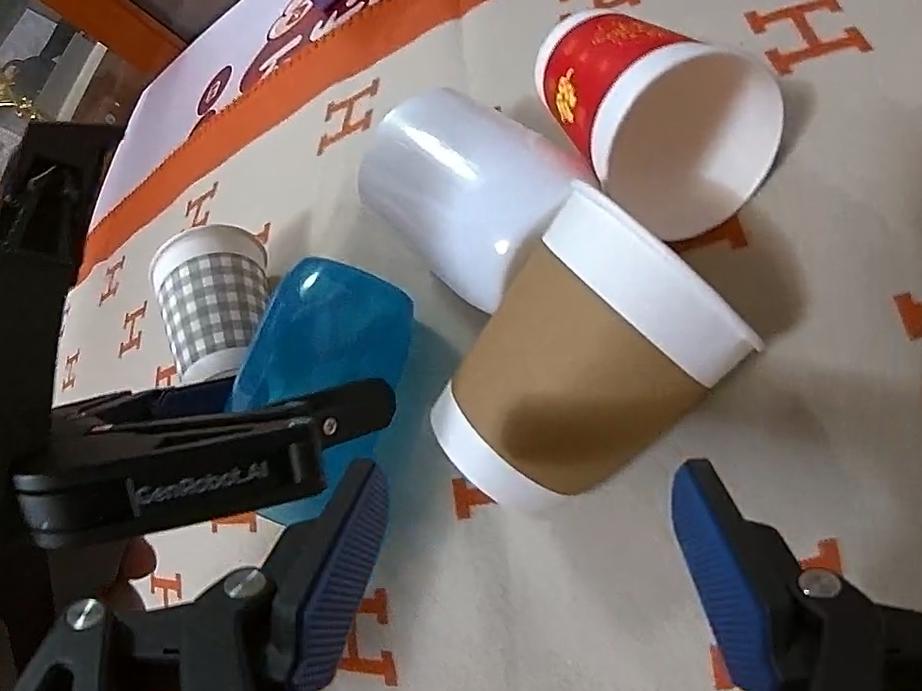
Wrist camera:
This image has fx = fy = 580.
width (the brown-sleeved paper cup at pixel (603, 343)) (centimetres): 6
farther of the red paper cup at pixel (677, 121) and the grey checked paper cup at pixel (209, 279): grey checked paper cup
